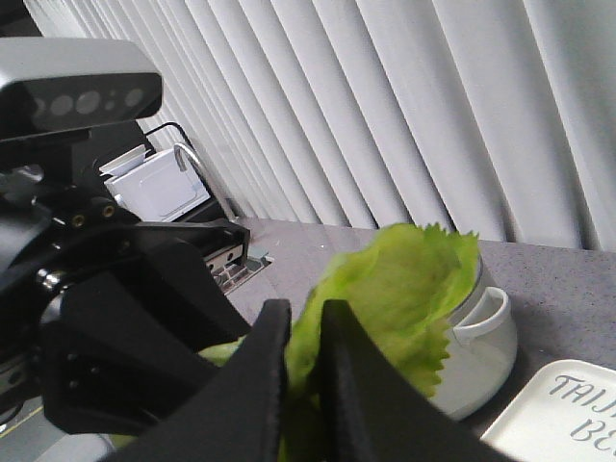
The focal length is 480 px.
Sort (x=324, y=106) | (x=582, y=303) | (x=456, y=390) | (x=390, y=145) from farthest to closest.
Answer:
(x=324, y=106) > (x=390, y=145) > (x=582, y=303) > (x=456, y=390)

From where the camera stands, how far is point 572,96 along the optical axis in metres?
0.586

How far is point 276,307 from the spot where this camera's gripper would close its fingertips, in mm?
16

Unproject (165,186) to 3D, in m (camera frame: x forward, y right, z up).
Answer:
(1.652, -0.494, 0.104)

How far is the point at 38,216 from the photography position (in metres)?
0.174

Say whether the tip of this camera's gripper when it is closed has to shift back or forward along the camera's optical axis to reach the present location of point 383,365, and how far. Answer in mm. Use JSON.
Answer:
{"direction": "back", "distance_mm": 35}

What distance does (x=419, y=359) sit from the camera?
0.397 feet

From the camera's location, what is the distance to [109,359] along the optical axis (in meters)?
0.150

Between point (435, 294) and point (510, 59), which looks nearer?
point (435, 294)

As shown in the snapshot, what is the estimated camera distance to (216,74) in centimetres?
136.3

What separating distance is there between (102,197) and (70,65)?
1.94 inches

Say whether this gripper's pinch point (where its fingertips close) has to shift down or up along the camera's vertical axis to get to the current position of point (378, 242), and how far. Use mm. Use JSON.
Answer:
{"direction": "up", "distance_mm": 23}

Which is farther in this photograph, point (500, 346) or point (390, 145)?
point (390, 145)

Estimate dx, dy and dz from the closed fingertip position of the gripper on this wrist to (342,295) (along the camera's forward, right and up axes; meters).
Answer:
(0.002, 0.009, 0.009)

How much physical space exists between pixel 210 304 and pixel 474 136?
2.286ft

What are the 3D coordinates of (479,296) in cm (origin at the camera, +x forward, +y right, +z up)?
(50.5, 18.1, -8.5)

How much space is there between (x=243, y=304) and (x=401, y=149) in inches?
20.08

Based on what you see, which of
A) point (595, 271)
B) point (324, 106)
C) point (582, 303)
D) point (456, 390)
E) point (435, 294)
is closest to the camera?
point (435, 294)

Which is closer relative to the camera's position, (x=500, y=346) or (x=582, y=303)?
(x=500, y=346)

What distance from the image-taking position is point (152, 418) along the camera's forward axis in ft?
0.506

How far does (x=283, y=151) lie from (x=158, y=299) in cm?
118.6

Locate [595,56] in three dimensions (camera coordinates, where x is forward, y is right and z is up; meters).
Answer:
(0.560, 0.335, 0.187)

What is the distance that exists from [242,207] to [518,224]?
3.868 feet

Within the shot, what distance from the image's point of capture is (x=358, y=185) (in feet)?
3.593

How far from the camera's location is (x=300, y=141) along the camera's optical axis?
4.043 feet

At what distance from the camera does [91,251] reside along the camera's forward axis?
17.2 centimetres

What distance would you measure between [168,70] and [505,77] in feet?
3.994
